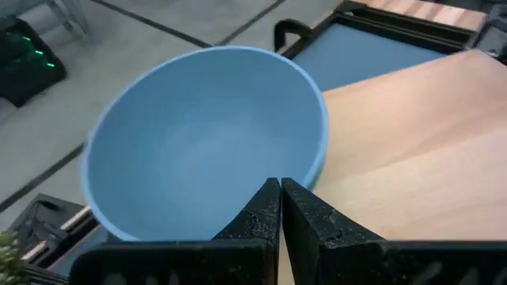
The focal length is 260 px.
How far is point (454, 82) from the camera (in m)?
0.272
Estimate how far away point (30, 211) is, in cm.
72.7
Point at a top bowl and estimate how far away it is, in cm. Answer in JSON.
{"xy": [214, 127], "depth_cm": 21.5}
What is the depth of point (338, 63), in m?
0.539
